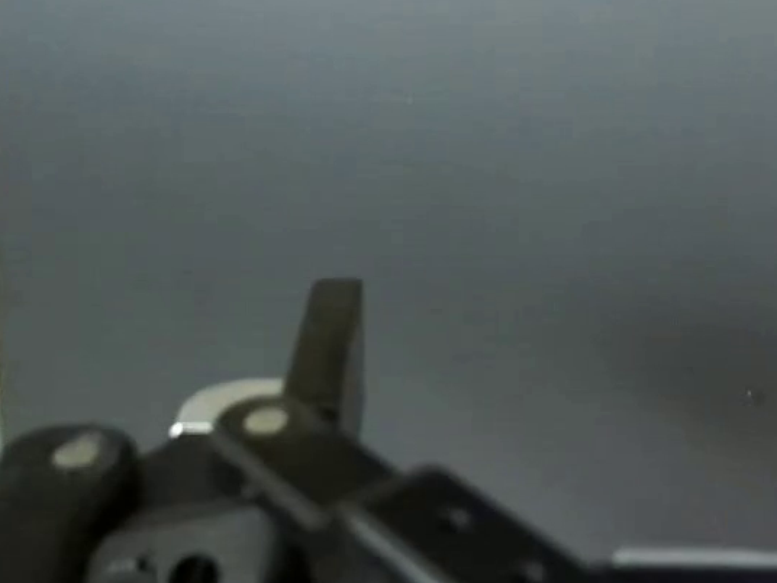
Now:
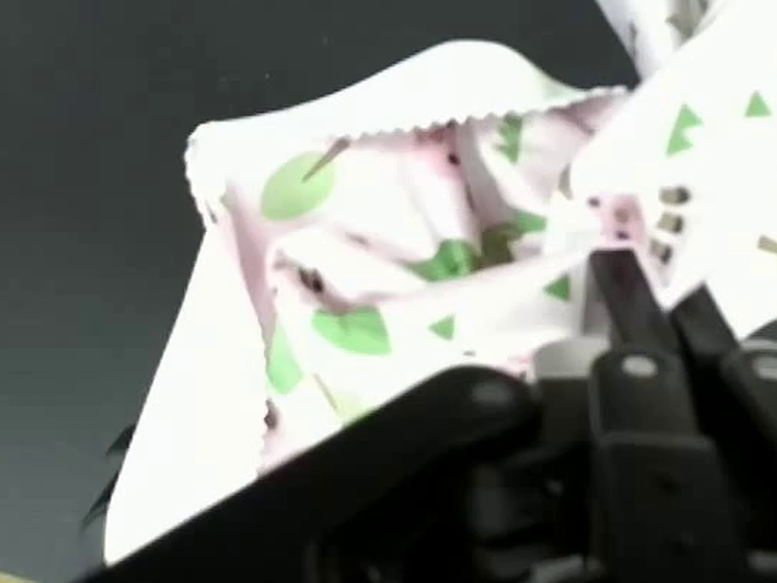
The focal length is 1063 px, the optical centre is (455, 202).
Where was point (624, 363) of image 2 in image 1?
on the gripper
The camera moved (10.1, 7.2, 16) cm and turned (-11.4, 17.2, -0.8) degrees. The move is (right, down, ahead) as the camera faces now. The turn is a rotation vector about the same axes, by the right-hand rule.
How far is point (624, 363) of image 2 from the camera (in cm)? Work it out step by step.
Match in image 1: it moves with the camera, so can't triangulate
Depth ≈ 12.8 cm
